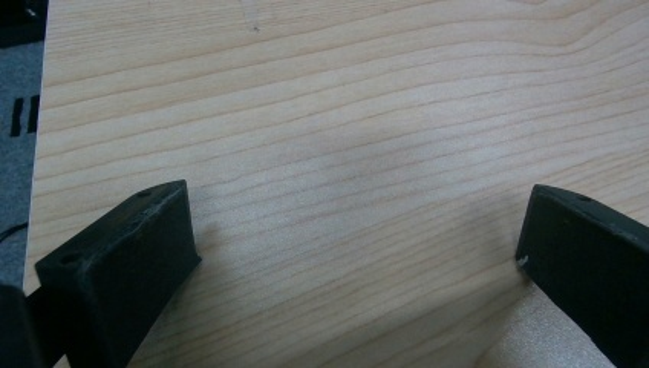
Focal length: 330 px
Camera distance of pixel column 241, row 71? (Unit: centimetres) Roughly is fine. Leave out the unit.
15

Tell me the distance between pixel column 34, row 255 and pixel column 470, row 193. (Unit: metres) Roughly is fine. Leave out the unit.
0.16

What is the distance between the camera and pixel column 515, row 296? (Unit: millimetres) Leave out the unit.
115

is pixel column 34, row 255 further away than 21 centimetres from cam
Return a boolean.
False

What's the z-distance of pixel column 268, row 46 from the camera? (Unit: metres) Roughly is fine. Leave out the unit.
0.15

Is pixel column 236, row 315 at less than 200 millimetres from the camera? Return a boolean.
True

